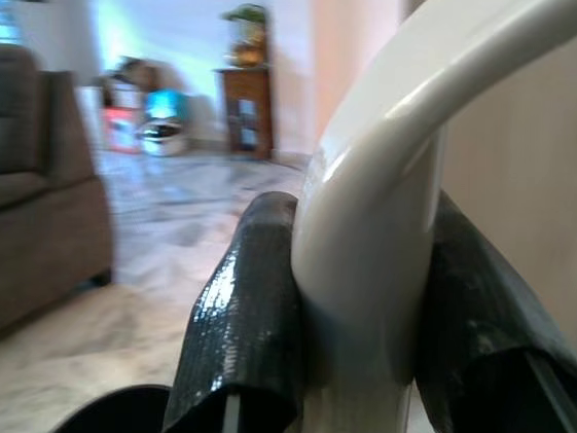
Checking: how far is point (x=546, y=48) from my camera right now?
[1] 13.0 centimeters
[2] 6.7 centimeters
2
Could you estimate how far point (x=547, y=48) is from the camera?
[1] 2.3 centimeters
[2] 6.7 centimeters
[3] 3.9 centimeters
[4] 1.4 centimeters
2
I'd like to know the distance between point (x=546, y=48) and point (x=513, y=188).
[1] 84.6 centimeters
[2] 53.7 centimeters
1
